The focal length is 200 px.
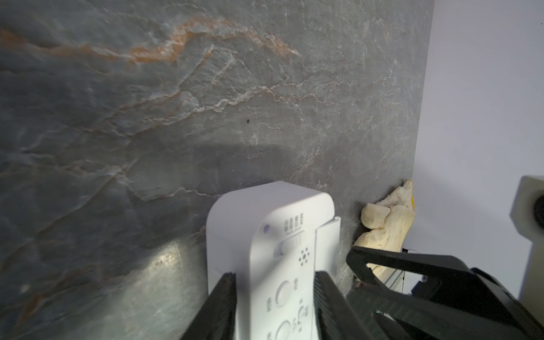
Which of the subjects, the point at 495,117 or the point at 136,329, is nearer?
the point at 136,329

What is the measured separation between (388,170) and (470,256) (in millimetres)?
354

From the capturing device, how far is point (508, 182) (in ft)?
1.492

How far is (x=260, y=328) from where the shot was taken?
0.092 metres

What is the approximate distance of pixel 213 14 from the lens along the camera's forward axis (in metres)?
0.112

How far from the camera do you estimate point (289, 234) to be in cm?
10.0

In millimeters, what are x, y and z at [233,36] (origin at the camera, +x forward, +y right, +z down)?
(122, -23, -75)

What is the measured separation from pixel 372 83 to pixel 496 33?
0.458 meters

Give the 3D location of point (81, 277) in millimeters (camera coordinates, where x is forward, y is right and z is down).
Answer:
(85, -80, 42)

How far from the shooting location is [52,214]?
0.252 feet

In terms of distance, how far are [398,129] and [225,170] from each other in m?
0.384

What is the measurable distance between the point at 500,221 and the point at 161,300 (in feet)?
2.228

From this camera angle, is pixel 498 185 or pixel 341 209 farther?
pixel 498 185

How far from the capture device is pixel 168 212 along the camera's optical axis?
107 mm

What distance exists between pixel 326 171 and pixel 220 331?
0.572 ft

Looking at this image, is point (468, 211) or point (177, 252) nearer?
point (177, 252)

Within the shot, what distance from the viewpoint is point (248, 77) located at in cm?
13.3

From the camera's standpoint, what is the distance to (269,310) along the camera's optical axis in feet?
0.310

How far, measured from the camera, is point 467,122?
1.597ft

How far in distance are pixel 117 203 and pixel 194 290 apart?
6.6 cm

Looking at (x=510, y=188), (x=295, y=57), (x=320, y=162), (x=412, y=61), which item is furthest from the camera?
(x=510, y=188)

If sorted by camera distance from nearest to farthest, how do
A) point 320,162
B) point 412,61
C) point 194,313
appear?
1. point 194,313
2. point 320,162
3. point 412,61

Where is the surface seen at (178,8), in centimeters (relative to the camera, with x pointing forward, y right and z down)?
(9.9, -4.6, -7.4)
